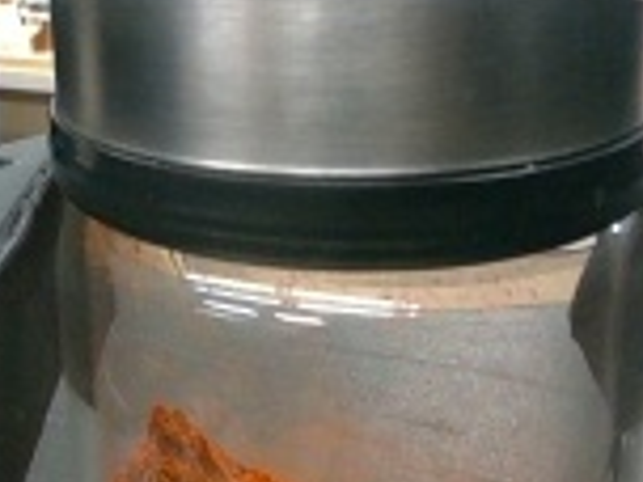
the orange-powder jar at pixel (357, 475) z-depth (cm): 8
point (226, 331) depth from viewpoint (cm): 7
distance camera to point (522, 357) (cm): 8
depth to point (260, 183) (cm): 7
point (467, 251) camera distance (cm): 7
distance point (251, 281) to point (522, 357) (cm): 2
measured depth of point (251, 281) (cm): 7
